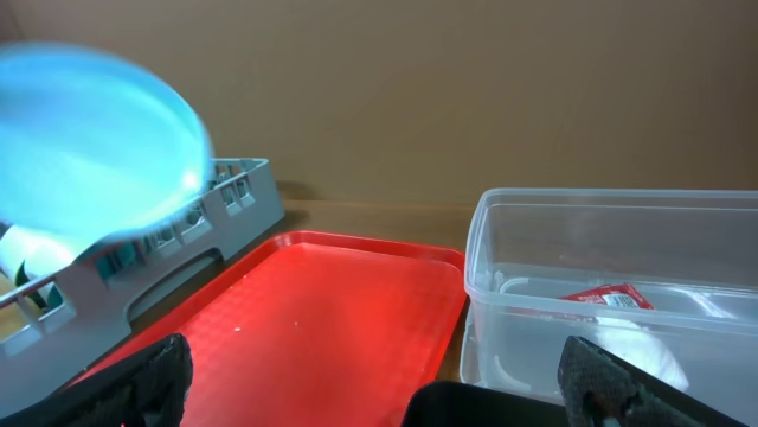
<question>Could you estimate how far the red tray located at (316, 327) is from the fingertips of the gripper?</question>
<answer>30.9 cm</answer>
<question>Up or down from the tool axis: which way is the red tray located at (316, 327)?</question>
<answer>down</answer>
